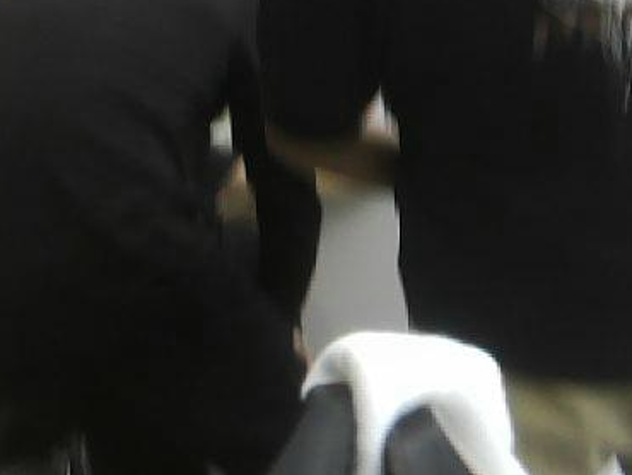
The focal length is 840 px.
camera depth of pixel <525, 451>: 69.1cm
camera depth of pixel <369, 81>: 60.6cm
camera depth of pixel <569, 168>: 56.7cm
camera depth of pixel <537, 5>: 50.9cm
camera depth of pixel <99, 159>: 92.5cm
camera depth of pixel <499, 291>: 64.2cm
